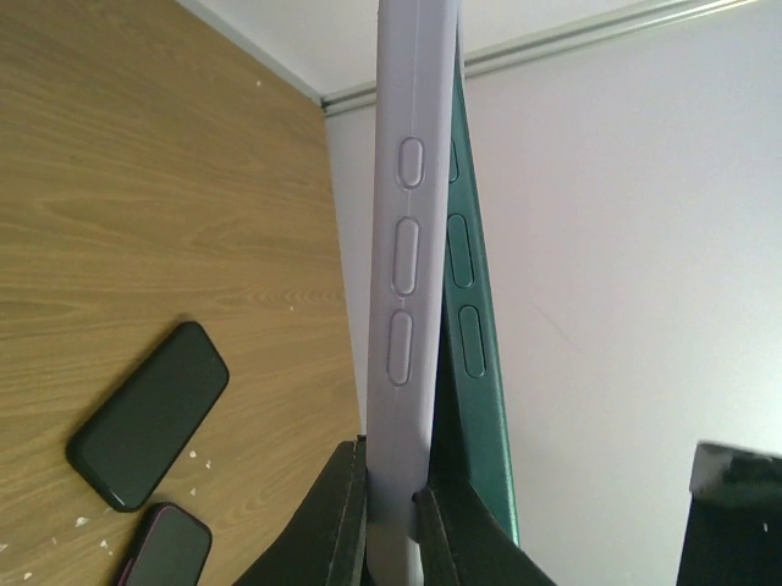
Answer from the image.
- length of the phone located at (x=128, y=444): 149mm.
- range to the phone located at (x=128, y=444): 346mm.
